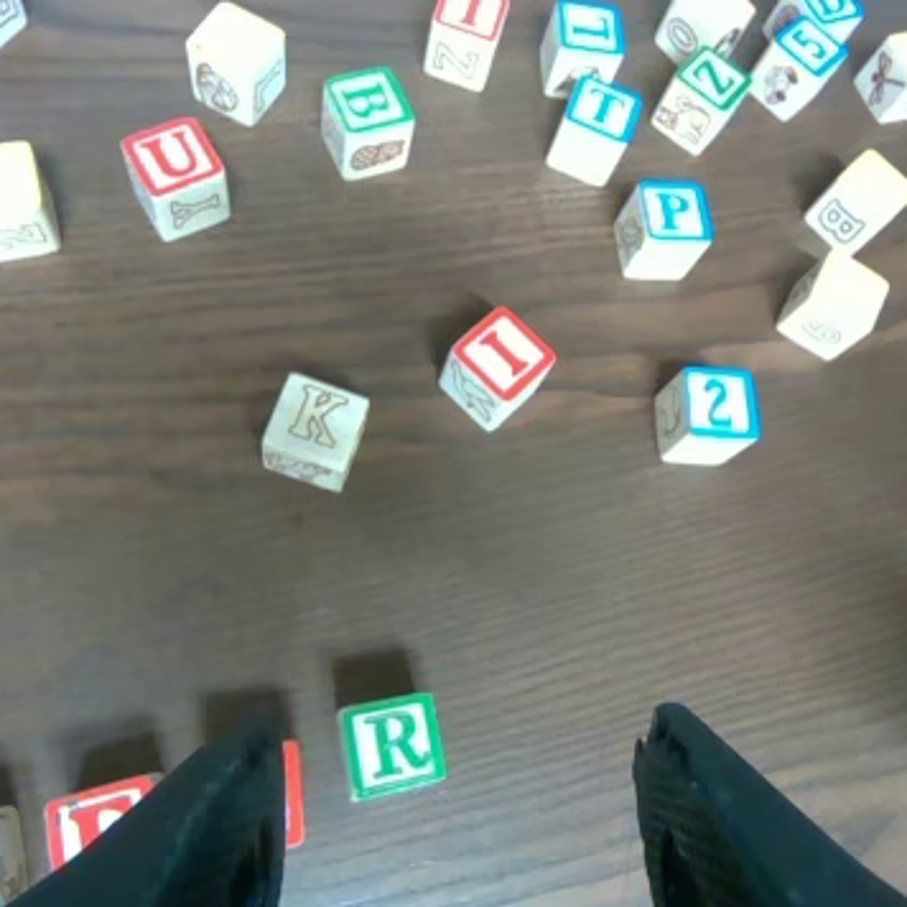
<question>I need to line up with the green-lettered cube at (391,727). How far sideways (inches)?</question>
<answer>0.8 in to the left</answer>
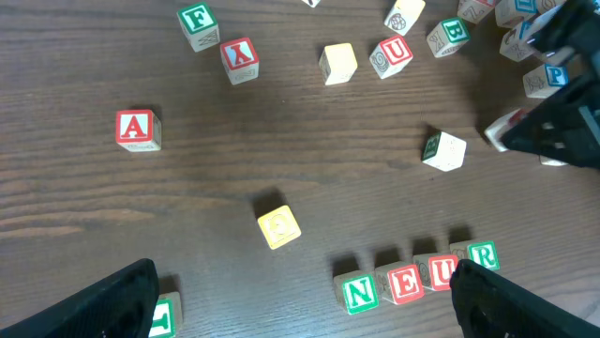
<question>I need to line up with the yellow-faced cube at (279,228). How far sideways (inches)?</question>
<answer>0.8 in to the left</answer>
